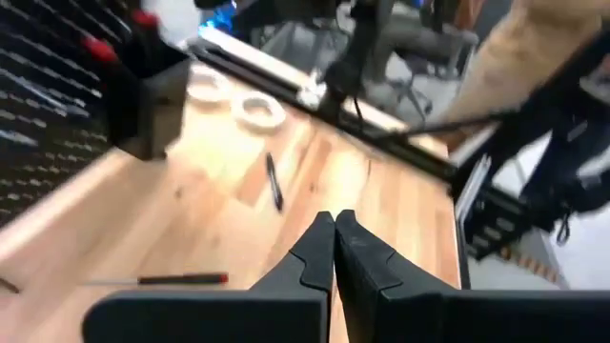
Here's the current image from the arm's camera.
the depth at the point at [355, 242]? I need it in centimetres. 8.1 cm
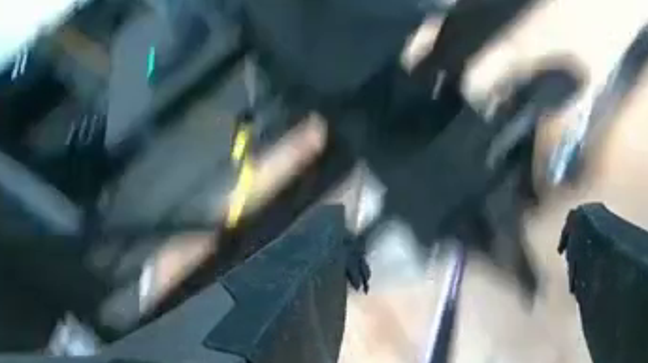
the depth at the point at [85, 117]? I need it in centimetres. 336.8 cm
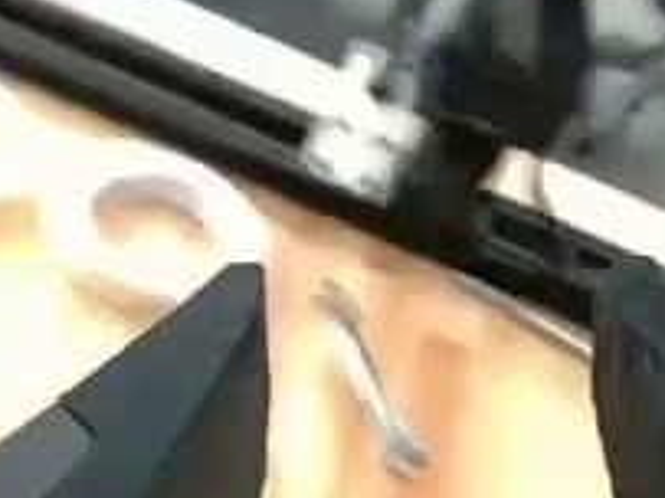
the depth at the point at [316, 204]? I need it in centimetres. 65.5 cm
